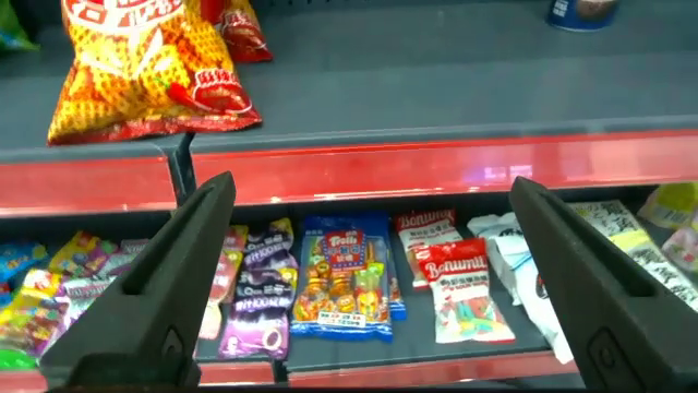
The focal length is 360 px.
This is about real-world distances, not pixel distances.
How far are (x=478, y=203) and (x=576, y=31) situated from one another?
1.254ft

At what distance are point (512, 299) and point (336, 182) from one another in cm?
47.1

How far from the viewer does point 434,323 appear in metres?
0.577

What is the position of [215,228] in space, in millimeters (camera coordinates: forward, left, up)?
(111, 41, -7)

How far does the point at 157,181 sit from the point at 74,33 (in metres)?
0.107

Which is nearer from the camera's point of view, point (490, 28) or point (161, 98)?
point (161, 98)

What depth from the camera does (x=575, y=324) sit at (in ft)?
0.305

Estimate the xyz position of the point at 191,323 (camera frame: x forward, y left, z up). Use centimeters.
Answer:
(9.1, 3.9, -3.0)

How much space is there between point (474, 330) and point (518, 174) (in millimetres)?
377

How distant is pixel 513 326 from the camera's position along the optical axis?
57.2 centimetres

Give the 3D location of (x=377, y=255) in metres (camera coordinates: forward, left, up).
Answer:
(0.631, -0.053, -0.089)

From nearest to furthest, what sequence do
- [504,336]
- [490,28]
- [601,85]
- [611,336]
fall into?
1. [611,336]
2. [601,85]
3. [490,28]
4. [504,336]

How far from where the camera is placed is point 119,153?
10.13 inches

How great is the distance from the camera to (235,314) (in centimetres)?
58.6

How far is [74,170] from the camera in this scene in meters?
0.260

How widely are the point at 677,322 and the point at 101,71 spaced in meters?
0.300

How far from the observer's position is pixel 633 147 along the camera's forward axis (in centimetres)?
25.4

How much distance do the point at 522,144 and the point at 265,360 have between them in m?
0.471

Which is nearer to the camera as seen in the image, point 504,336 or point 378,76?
point 378,76

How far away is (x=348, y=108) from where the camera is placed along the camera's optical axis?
0.949 feet

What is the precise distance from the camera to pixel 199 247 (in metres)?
0.098

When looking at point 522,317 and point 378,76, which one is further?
point 522,317

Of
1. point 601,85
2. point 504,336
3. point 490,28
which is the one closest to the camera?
point 601,85
